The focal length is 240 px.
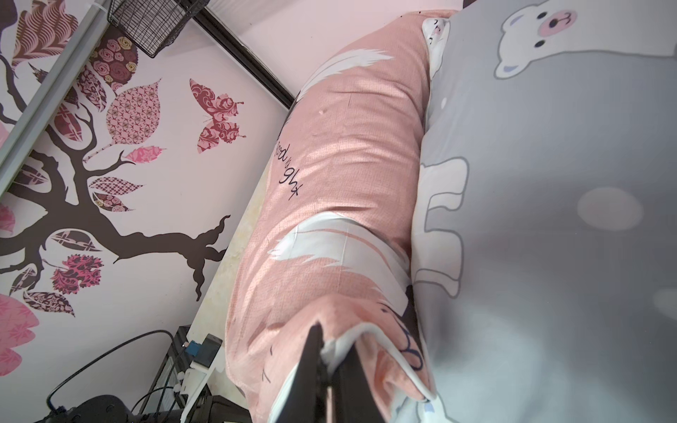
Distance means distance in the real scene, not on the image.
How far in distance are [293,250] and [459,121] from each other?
0.172m

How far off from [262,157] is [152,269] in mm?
423

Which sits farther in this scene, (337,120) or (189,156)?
(189,156)

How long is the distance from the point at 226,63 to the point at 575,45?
2.403 ft

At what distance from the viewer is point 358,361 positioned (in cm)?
7.7

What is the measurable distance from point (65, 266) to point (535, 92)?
80.9cm

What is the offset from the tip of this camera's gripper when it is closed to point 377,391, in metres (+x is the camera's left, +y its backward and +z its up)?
(-0.018, -0.005, -0.022)

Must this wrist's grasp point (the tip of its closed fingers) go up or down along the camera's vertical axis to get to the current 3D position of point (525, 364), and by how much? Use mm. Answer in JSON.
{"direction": "down", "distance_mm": 23}

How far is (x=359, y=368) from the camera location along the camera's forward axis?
0.241ft

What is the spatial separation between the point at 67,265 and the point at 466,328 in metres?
0.744

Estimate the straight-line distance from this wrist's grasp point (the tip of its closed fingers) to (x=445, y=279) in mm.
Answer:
96

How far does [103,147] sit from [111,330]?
1.347 ft

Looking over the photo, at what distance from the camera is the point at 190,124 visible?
2.046 feet

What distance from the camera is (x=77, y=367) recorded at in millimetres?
546

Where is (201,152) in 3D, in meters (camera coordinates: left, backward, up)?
(0.361, -0.656, 0.142)

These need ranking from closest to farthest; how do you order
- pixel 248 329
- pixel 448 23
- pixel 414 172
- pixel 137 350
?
pixel 248 329, pixel 414 172, pixel 448 23, pixel 137 350

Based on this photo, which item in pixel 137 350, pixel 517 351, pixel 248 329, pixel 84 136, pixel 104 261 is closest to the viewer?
pixel 517 351

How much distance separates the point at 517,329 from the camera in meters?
0.126

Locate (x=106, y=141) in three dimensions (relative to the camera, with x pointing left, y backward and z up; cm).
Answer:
(49.3, -51.6, 13.5)

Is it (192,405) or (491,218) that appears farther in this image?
(192,405)

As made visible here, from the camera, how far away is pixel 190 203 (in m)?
0.658

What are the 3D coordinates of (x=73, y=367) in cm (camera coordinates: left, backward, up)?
(59.2, -54.0, -34.1)

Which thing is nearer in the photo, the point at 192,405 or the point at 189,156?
the point at 192,405

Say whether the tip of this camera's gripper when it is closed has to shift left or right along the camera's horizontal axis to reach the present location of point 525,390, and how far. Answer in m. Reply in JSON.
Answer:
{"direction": "right", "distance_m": 0.093}

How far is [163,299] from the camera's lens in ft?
2.133

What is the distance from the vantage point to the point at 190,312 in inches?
27.87

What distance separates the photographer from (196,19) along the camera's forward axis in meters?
0.568
